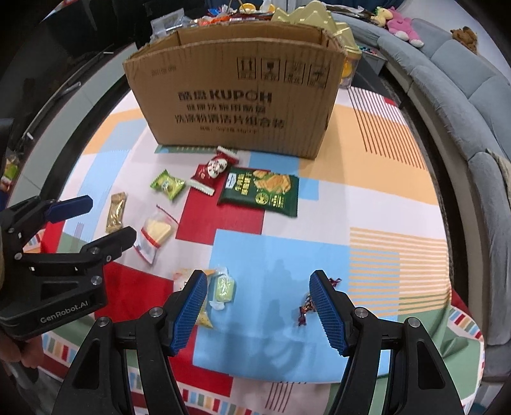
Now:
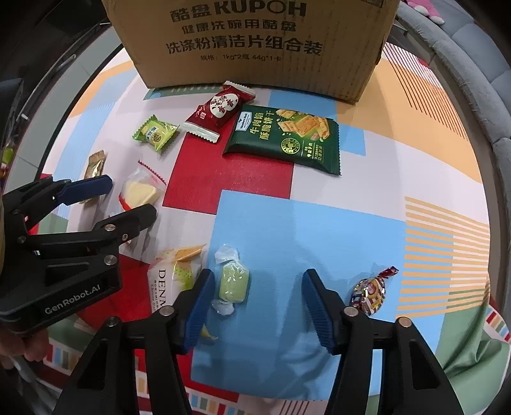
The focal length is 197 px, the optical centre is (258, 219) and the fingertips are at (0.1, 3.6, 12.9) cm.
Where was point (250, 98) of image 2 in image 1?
[236, 161]
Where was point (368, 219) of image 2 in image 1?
[318, 245]
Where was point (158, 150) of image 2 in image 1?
[171, 198]
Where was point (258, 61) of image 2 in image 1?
[240, 133]
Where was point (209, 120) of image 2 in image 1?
[207, 179]
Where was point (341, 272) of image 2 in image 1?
[298, 283]
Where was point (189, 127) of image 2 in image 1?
[192, 183]
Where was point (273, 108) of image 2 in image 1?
[251, 168]
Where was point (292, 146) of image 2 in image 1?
[263, 198]
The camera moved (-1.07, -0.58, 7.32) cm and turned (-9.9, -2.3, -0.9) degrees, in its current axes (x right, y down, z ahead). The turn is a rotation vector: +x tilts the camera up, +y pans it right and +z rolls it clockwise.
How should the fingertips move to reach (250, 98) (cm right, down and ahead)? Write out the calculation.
Match in image 1: (236, 161)
Lens distortion: too large to triangulate
Depth: about 15.1 cm
Right of the camera: about -0.7 cm
Down from the camera: about -10.8 cm
From the fingertips = (right, down, depth) - fingertips = (-0.7, -10.8, 15.1) - (0.1, 3.6, 12.9) = (-0.8, -14.4, 2.2) cm
Between the fingers? no
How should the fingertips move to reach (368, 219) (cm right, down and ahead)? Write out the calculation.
Match in image 1: (318, 245)
Lens distortion: too large to triangulate
Depth: about 13.4 cm
Right of the camera: about 8.4 cm
Down from the camera: about -0.1 cm
From the fingertips = (right, down, depth) - fingertips = (8.4, -0.1, 13.4) - (0.1, 3.6, 12.9) = (8.3, -3.7, 0.5) cm
Between the fingers? no
